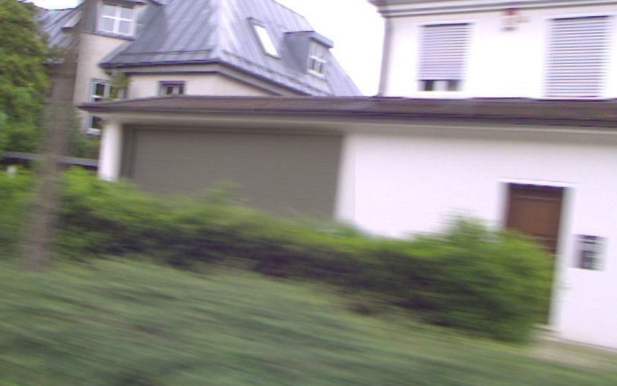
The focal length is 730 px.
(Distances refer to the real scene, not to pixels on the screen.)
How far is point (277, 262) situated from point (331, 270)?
92 centimetres

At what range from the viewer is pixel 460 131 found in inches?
497

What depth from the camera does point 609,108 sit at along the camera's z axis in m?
12.6

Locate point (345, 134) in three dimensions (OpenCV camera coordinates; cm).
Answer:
(69, -105, 1387)

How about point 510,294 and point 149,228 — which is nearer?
point 510,294

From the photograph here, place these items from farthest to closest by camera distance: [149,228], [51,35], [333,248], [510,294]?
[51,35] > [149,228] > [333,248] > [510,294]

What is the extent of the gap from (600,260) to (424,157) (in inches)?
133

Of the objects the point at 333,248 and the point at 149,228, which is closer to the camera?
the point at 333,248

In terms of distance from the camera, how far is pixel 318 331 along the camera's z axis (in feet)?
11.1

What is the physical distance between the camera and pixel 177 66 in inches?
883

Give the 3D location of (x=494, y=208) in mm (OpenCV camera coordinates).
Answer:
(3079, 254, 12215)

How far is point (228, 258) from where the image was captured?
7.34m

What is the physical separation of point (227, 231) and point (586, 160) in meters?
6.65

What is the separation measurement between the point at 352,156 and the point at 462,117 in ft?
7.86

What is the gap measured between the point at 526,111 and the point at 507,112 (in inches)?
12.8

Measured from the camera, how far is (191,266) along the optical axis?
7437 mm

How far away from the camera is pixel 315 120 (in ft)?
45.1

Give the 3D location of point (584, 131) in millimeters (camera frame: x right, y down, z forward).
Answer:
(4170, -886, 11271)

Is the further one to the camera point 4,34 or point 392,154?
point 4,34

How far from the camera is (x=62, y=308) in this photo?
3.77 metres

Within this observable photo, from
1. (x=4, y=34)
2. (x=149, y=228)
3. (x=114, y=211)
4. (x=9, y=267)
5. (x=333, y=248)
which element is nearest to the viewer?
(x=9, y=267)

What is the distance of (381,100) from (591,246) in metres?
5.51

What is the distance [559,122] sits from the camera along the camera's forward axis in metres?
11.3
